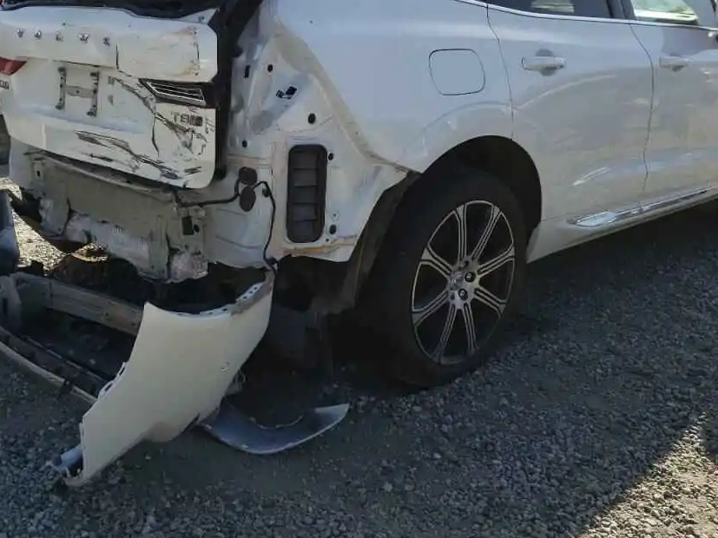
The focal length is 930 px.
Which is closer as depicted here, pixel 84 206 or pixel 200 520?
pixel 200 520

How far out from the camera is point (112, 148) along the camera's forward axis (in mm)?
3240

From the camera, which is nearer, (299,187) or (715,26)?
(299,187)

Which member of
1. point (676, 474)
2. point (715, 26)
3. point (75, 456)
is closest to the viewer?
point (75, 456)

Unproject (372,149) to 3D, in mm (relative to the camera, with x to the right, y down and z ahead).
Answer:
(46, -403, 3129)

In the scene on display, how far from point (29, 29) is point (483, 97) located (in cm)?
172

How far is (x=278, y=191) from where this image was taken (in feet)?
9.99

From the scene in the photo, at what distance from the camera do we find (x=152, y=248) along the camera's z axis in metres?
3.35

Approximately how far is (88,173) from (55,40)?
20.2 inches

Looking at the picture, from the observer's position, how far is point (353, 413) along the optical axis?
142 inches

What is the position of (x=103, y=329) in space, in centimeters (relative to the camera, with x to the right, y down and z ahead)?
(-103, 24, 372)

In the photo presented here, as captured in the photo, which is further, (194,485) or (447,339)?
(447,339)

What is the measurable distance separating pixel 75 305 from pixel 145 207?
544 mm

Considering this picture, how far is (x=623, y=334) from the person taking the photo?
176 inches

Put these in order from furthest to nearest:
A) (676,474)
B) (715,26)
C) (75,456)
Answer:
(715,26), (676,474), (75,456)

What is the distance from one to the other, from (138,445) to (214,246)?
0.73 m

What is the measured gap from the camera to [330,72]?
117 inches

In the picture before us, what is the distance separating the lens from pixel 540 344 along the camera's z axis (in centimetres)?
430

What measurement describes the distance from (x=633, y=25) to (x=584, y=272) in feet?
4.79

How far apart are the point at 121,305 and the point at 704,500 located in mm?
2122

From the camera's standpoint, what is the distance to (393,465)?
10.8 feet

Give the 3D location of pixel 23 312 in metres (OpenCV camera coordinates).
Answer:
(-1.37, 0.18, 3.74)

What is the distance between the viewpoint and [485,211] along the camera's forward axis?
3.72 metres
